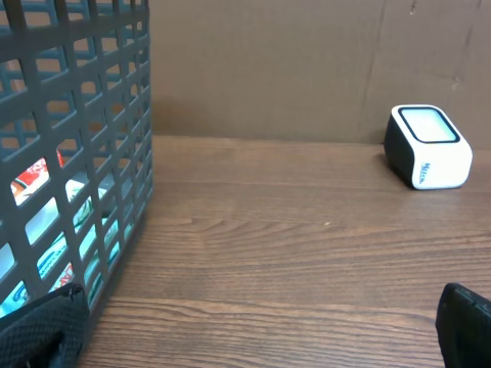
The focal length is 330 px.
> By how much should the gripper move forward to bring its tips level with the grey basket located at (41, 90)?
Roughly 85mm ahead of the tips.
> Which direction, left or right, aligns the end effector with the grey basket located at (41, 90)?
Left, I think.
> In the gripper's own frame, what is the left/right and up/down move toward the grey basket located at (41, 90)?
The gripper should go 99mm to the left and 45mm up.
